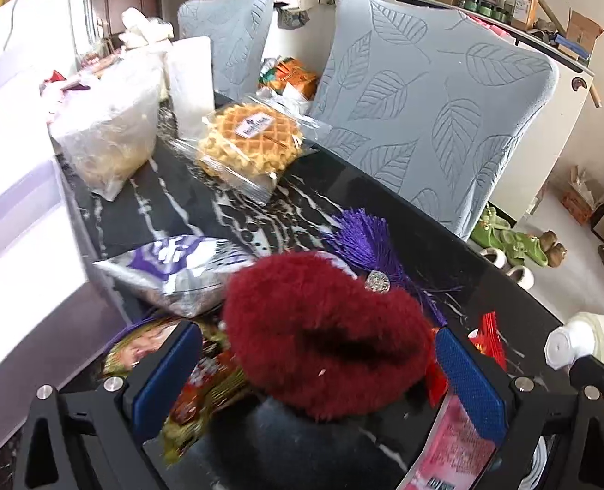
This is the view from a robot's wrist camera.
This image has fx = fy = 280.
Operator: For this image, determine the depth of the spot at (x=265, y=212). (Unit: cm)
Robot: 24.8 cm
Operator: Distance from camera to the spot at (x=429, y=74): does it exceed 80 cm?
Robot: no
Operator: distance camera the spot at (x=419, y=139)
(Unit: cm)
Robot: 43.6 cm
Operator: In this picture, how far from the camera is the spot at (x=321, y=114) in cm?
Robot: 55.4 cm
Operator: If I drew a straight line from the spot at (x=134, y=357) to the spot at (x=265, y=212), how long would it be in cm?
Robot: 16.4 cm
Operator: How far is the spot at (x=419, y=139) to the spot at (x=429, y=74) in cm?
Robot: 12.4 cm
